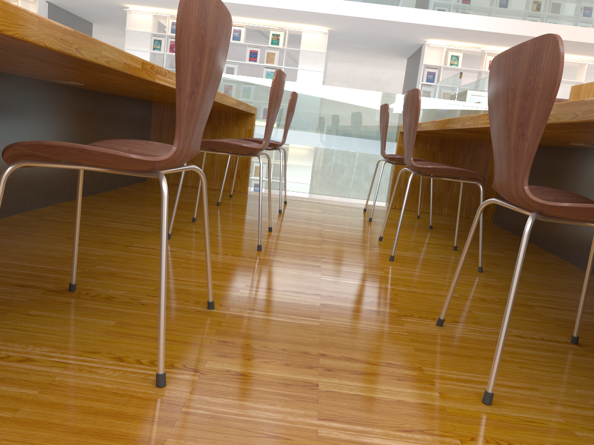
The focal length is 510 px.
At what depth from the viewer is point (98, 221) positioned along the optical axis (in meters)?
2.18

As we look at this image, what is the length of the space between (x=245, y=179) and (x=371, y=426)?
9.56ft

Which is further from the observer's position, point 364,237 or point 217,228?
point 364,237

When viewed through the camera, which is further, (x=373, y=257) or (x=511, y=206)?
(x=373, y=257)

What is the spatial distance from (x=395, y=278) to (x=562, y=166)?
145 cm

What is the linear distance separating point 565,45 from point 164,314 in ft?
29.9

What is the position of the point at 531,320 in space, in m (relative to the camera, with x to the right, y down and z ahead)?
(0.70, 0.29, 1.53)

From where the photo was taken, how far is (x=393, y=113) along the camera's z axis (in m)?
3.73

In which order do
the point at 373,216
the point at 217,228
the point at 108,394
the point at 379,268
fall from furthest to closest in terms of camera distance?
the point at 373,216 > the point at 217,228 > the point at 379,268 > the point at 108,394

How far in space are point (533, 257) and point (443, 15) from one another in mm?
6436

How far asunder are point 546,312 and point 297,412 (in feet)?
3.60

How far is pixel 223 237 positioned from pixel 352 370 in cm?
120

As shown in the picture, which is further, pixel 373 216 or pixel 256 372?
pixel 373 216

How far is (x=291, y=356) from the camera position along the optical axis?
3.57ft

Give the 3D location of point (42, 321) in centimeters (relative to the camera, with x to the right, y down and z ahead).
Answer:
(-55, 22, 111)

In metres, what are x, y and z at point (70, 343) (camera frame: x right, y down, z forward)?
(-0.45, 0.24, 1.03)

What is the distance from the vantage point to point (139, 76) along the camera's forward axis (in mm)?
1327

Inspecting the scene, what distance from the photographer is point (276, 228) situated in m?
2.48

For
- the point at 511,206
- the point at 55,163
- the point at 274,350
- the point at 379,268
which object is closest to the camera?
the point at 55,163

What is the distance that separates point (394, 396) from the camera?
97 cm

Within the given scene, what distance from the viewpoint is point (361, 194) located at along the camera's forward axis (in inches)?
151

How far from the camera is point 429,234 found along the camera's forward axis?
9.34 ft

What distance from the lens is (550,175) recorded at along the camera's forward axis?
282 cm
